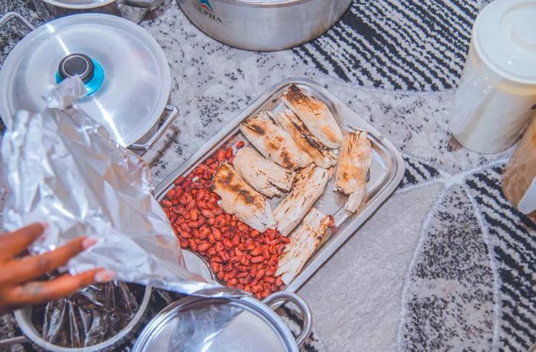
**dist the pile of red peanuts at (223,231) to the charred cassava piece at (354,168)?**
0.8 ft

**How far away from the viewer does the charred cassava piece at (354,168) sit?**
4.7 ft

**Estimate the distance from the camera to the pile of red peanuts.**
4.7 ft

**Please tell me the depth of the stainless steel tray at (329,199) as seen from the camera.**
4.8 ft

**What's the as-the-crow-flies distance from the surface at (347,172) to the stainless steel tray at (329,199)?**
0.2 ft

